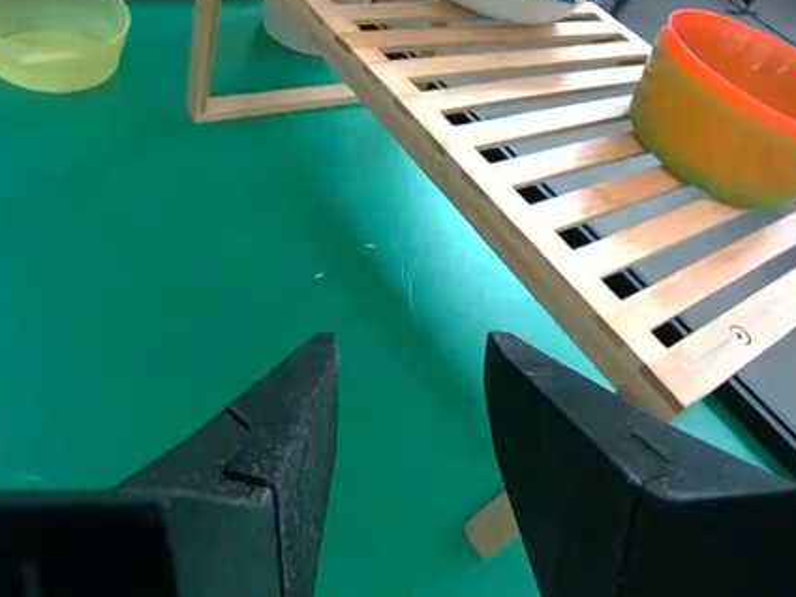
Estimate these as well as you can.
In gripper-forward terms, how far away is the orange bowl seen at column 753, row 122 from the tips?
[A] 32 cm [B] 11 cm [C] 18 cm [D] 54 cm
C
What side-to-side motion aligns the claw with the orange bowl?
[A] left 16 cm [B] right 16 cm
B
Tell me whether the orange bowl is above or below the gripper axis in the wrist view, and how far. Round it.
up 2 cm
